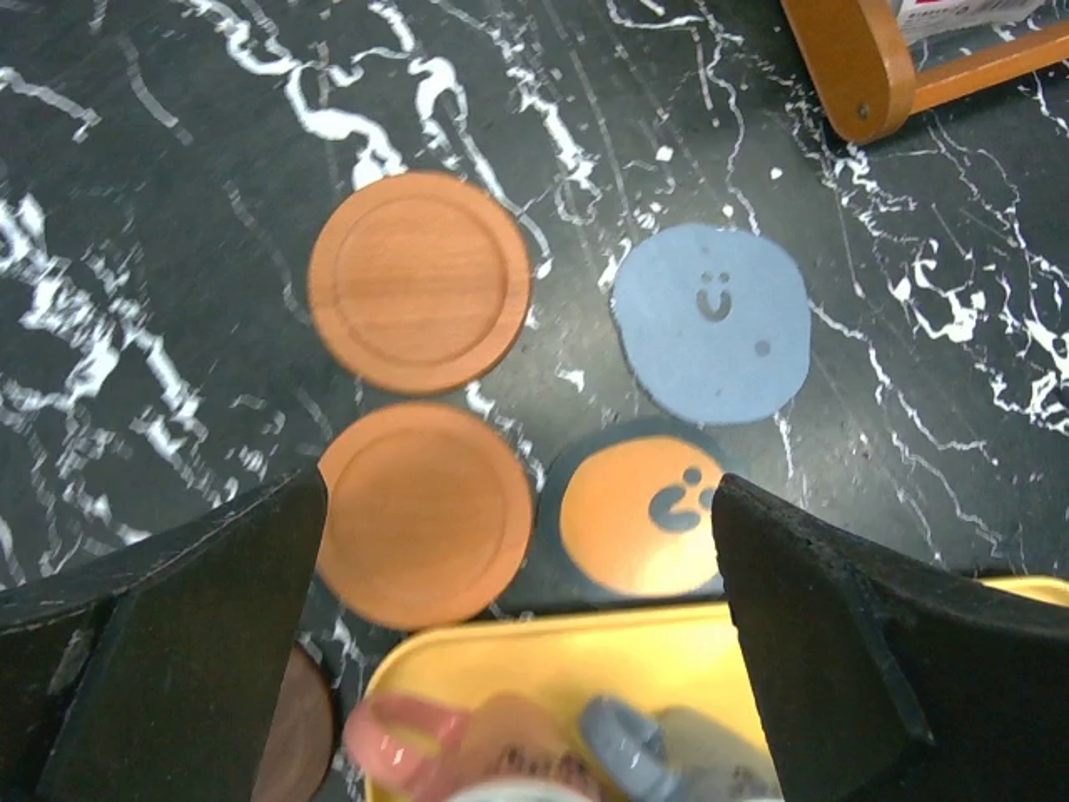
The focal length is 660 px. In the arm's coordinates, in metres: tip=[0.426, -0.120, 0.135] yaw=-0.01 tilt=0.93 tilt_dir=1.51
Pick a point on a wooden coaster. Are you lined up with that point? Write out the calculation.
Wooden coaster: pixel (298, 751)
Where the gripper would land if lowered straight down: (500, 468)
Gap right in the picture ≈ -0.079 m
Gap up in the picture ≈ -0.112 m
Picture right, in the arm's axes = (cos(yaw), sin(yaw)) = (cos(-0.01), sin(-0.01)) = (1.000, -0.010)
Picture up, in the arm's axes = (-sin(yaw), cos(yaw)) = (0.010, 1.000)
Move = gap right · picture right + gap up · picture up = -0.079 · (1.000, -0.010) + (-0.112) · (0.010, 1.000) = (-0.080, -0.111) m
Target = tip + move = (0.426, -0.120) + (-0.080, -0.111) = (0.346, -0.231) m
Distance to move = √((-0.080)² + (-0.111)²) = 0.137 m
Lined up (within 0.02 m)? 0.137 ≥ 0.02, so no
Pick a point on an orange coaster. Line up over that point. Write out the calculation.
Orange coaster: pixel (421, 271)
Where the gripper would land if lowered straight down: (500, 468)
Gap right in the picture ≈ -0.033 m
Gap up in the picture ≈ 0.079 m
Picture right, in the arm's axes = (cos(yaw), sin(yaw)) = (cos(-0.01), sin(-0.01)) = (1.000, -0.010)
Picture up, in the arm's axes = (-sin(yaw), cos(yaw)) = (0.010, 1.000)
Move = gap right · picture right + gap up · picture up = -0.033 · (1.000, -0.010) + 0.079 · (0.010, 1.000) = (-0.032, 0.079) m
Target = tip + move = (0.426, -0.120) + (-0.032, 0.079) = (0.394, -0.041) m
Distance to move = √((-0.032)² + 0.079²) = 0.085 m
Lined up before the move (within 0.02 m)? 0.085 ≥ 0.02, so no
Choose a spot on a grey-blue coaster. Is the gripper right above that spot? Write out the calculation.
Grey-blue coaster: pixel (710, 304)
Where the gripper would land if lowered straight down: (500, 468)
Gap right in the picture ≈ 0.087 m
Gap up in the picture ≈ 0.068 m
Picture right, in the arm's axes = (cos(yaw), sin(yaw)) = (cos(-0.01), sin(-0.01)) = (1.000, -0.010)
Picture up, in the arm's axes = (-sin(yaw), cos(yaw)) = (0.010, 1.000)
Move = gap right · picture right + gap up · picture up = 0.087 · (1.000, -0.010) + 0.068 · (0.010, 1.000) = (0.088, 0.067) m
Target = tip + move = (0.426, -0.120) + (0.088, 0.067) = (0.514, -0.053) m
Distance to move = √(0.088² + 0.067²) = 0.111 m
Lined up (within 0.02 m)? 0.111 ≥ 0.02, so no
